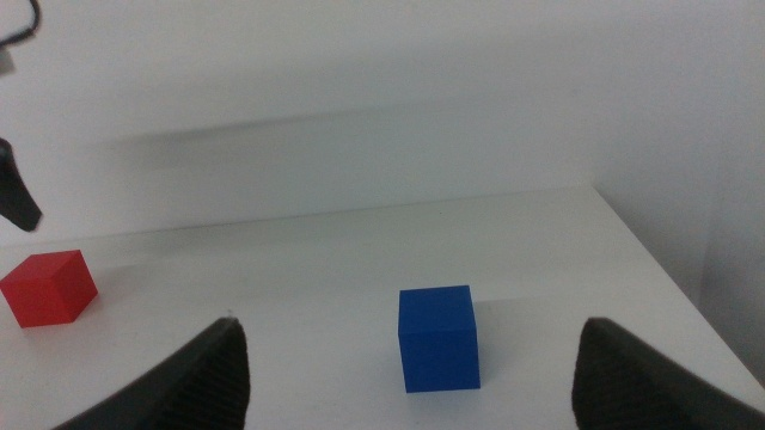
(1) So is the blue cube left of the fingers, or right of them?
Solution: Right.
(2) Advance the TCP 10 cm along its approach direction: would it remain short of the blue cube? Answer yes or no.
Solution: Yes.
